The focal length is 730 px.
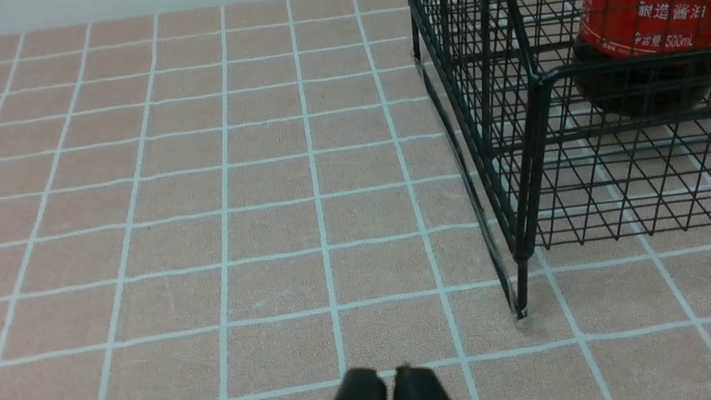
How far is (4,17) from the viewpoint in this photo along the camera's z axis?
1.773 ft

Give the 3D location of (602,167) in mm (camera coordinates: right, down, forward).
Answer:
(127, -17, 375)

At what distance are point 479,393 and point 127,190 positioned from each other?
0.22 meters

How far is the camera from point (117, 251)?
1.176ft

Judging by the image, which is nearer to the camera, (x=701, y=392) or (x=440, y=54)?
(x=701, y=392)

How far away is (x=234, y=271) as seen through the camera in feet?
1.12

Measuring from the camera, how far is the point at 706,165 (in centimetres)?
37.1

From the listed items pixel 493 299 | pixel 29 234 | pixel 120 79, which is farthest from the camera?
pixel 120 79

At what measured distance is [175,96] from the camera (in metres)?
0.47

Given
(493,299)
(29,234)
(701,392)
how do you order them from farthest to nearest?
1. (29,234)
2. (493,299)
3. (701,392)

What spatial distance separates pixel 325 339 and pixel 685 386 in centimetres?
14.2

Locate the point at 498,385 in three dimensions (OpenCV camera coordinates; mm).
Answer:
(56, 72, 281)

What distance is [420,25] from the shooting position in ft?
1.46

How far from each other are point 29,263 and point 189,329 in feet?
0.32

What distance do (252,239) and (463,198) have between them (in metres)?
0.11

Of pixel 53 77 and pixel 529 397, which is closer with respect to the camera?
pixel 529 397

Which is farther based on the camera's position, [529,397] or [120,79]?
[120,79]

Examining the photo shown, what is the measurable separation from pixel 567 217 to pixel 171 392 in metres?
0.19

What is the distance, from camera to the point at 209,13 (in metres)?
0.55

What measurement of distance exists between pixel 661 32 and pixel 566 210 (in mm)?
90

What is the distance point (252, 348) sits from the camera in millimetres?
306

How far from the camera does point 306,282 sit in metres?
0.33

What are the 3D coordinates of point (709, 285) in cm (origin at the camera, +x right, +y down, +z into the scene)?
(15.2, 3.7, 31.1)
